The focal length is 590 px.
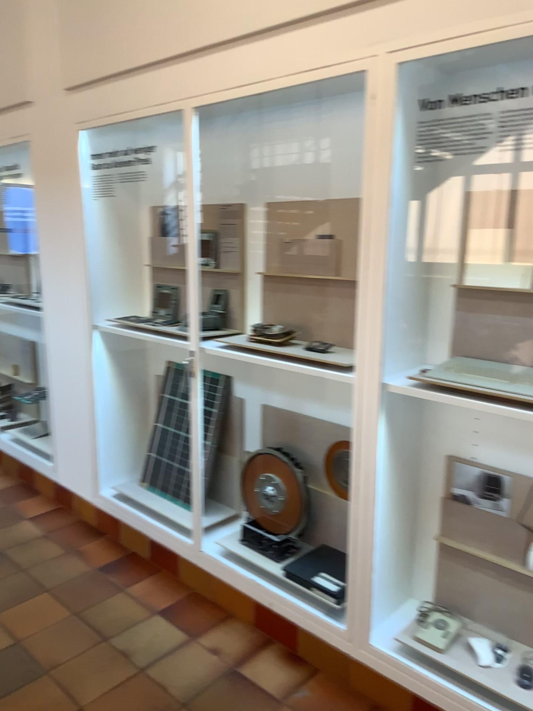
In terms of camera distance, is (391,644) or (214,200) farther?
(214,200)

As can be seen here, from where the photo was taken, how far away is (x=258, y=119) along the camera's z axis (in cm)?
262

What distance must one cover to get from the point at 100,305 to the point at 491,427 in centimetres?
210

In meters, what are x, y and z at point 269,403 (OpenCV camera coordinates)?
(0.02, 0.26, 2.78)

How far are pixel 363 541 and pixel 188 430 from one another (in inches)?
37.1

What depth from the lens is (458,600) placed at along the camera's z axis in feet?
7.31

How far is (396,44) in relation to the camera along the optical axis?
1718mm

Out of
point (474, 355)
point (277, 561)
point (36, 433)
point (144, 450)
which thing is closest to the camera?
point (474, 355)

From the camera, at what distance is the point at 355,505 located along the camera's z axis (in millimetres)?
2047

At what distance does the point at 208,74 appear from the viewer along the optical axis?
7.45 ft

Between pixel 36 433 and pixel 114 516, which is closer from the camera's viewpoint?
pixel 114 516

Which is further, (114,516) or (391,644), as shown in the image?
(114,516)

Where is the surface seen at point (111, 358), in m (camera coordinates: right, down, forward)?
(-0.87, 0.06, 3.33)

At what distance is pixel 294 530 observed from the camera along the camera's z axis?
8.85 ft

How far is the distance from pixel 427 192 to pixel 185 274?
3.33 feet

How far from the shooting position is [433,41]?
164cm

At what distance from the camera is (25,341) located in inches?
181

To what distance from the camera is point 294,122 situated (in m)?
2.49

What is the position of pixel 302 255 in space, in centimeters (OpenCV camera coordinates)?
(16, -40, 254)

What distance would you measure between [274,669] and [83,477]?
65.9 inches

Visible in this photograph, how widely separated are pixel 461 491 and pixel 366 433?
0.48m

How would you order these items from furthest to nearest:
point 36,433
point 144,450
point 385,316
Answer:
point 36,433 → point 144,450 → point 385,316

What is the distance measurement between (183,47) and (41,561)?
247cm
